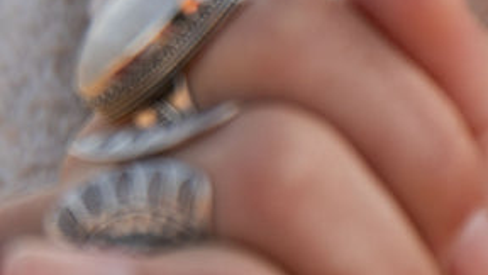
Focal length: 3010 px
Compute the depth of the ring at (x=156, y=36) in camera coordinates. Measure in metres. Leave out the unit. 0.400
Could you figure out which of the spot at pixel (x=14, y=128) and the engraved silver ring at (x=136, y=207) is farther away? spot at pixel (x=14, y=128)
Along the viewing direction, how far away is the spot at pixel (x=461, y=199) in metres? Leave out the unit. 0.394
What depth does the camera see the spot at pixel (x=421, y=87) at in metres? Leave out the unit. 0.393
For the log: distance between the engraved silver ring at (x=136, y=207) and the spot at pixel (x=231, y=80) in metres? Leave out the unit. 0.027
Give me the direct distance from the ring at (x=156, y=36) to the spot at pixel (x=421, y=87). Measure in metres. Leave out the unit. 0.037
From the camera, how far is the spot at pixel (x=231, y=80) in metres? Leave out the unit. 0.399
